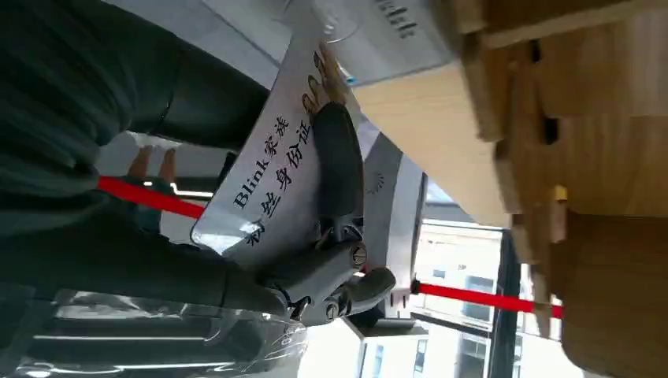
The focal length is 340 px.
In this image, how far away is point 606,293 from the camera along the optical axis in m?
0.133

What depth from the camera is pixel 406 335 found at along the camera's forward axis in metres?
1.184

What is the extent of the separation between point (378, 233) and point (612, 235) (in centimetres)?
108.2

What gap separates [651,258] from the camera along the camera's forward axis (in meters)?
0.129

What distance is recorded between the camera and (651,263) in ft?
0.421

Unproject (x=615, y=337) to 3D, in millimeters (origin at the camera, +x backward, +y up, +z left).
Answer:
(-128, -55, -106)

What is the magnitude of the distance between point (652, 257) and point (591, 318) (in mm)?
32

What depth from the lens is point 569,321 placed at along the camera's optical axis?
137 mm

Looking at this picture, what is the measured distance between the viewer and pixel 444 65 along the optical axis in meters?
0.151

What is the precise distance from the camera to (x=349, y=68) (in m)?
0.167

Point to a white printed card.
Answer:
[272,178]

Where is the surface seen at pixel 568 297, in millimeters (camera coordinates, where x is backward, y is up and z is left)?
(-140, -44, -97)

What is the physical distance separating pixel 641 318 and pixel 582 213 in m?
0.043

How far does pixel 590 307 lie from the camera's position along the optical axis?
13.5 cm
